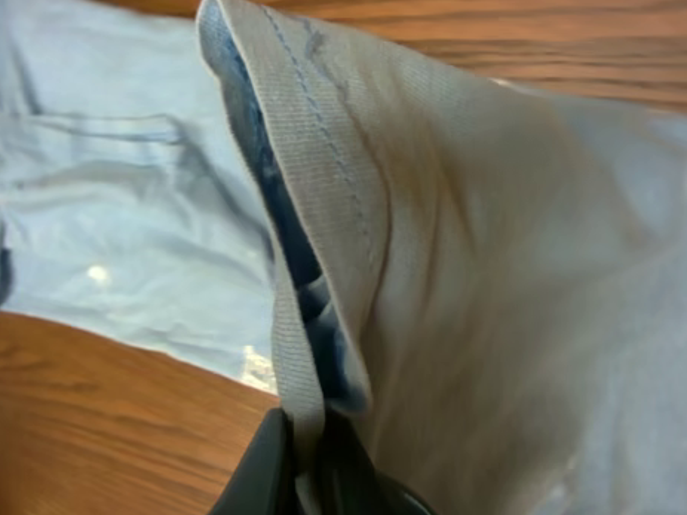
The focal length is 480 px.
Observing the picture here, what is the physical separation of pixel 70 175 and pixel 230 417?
0.18 m

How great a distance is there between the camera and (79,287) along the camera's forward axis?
312mm

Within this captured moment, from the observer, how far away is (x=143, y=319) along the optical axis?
0.30 m

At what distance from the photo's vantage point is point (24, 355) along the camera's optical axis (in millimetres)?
347

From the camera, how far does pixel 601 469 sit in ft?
0.74

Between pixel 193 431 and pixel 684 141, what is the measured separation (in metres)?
0.30

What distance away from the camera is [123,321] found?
30.7cm

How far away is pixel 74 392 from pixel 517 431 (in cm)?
29.7

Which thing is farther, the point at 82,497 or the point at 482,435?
the point at 82,497

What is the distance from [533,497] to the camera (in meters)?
0.23

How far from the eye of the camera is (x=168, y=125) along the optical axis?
0.26 m

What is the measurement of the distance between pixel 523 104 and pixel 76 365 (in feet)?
1.07

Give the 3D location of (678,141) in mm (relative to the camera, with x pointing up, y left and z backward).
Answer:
(46, -134, -203)

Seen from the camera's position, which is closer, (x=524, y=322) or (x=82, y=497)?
(x=524, y=322)

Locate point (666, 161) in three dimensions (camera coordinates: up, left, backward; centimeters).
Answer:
(3.9, -13.0, -20.4)

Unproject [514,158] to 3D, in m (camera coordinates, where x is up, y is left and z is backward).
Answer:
(0.042, -0.072, -0.212)

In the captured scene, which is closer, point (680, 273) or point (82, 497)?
point (680, 273)

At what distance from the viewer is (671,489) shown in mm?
217

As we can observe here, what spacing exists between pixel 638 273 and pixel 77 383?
350mm

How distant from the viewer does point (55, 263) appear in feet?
1.02

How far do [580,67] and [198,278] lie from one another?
0.22 meters
